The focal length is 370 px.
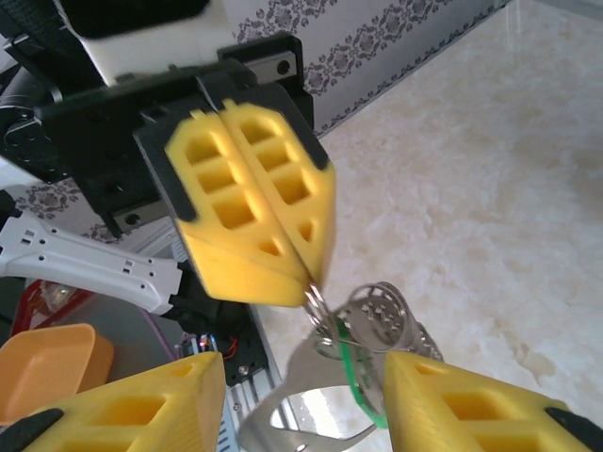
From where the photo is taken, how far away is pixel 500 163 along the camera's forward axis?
53.2 centimetres

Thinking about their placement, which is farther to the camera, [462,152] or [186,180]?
[462,152]

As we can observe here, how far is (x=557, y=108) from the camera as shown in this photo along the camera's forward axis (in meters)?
0.535

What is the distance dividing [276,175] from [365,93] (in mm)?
746

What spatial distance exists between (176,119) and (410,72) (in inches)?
30.70

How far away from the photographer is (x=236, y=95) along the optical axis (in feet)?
0.411

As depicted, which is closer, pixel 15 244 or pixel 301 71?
pixel 301 71

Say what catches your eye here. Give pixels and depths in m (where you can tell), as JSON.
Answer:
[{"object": "green tag", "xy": [353, 377]}, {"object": "small silver key", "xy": [377, 315], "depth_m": 0.116}]

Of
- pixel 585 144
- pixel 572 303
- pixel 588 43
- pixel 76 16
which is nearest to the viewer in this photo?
pixel 76 16

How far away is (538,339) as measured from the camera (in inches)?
15.88

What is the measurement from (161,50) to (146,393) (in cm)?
11.3

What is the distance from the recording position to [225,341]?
570 mm

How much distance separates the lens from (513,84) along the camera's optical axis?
0.592 metres

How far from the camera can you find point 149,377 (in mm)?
76

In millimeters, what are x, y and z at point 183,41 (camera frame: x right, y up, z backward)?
(-42, 67, -131)

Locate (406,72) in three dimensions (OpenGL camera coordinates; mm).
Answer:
(225, 337, -791)

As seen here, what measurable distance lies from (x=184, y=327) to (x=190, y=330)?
0.014m

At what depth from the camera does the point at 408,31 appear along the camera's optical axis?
73.1 centimetres
